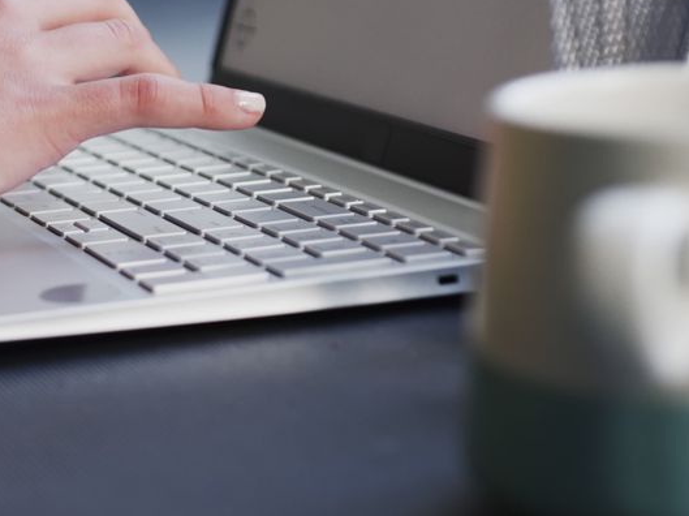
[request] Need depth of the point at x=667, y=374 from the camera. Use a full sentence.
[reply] The depth of the point at x=667, y=374 is 64.2 centimeters.
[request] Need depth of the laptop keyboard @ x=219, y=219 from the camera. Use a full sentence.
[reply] The depth of the laptop keyboard @ x=219, y=219 is 96.9 centimeters.
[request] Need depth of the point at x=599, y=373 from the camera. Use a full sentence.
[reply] The depth of the point at x=599, y=373 is 64.9 centimeters.
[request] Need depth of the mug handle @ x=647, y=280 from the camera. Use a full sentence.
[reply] The depth of the mug handle @ x=647, y=280 is 63.5 centimeters.
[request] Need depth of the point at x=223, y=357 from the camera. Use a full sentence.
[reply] The depth of the point at x=223, y=357 is 84.5 centimeters.
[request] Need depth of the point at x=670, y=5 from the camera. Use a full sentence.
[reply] The depth of the point at x=670, y=5 is 77.2 centimeters.
